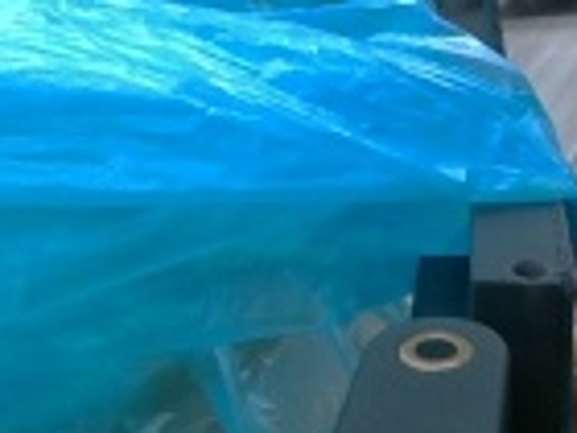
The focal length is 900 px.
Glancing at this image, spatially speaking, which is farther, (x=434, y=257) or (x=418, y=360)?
(x=434, y=257)

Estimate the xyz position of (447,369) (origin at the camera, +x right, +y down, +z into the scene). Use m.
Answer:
(0.012, 0.012, 0.070)

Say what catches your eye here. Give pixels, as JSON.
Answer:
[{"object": "film", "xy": [39, 175]}]

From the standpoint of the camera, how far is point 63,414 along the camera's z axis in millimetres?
104

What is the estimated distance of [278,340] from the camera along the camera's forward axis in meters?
0.108

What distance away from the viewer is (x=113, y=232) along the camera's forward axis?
0.318ft

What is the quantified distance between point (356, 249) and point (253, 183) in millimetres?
14

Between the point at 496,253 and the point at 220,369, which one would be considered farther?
the point at 220,369

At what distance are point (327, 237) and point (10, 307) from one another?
0.032 m

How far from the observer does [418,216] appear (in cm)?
9.8

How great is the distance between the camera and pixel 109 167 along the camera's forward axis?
9.6 cm

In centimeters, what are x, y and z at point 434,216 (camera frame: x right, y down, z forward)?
(1.6, 0.0, 9.8)

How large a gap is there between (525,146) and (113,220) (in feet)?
0.146

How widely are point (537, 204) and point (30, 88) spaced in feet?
0.174

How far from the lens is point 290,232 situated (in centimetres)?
9.9

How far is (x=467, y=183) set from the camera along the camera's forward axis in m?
0.096

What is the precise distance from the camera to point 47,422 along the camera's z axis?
0.104 meters
